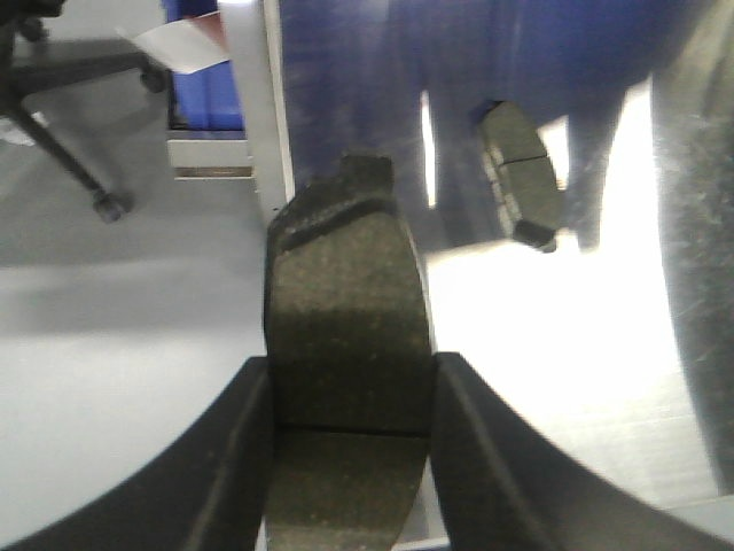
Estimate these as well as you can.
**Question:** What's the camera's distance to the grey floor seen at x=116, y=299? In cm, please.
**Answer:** 120.9

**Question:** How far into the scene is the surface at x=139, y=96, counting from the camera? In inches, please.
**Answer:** 57.5

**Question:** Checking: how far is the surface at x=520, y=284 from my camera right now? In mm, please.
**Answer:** 338

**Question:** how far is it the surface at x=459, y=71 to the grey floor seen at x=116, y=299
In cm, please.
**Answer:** 101.1

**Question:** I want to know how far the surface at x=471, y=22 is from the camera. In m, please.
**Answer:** 0.425

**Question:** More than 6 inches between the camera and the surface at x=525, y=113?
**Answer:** Yes.

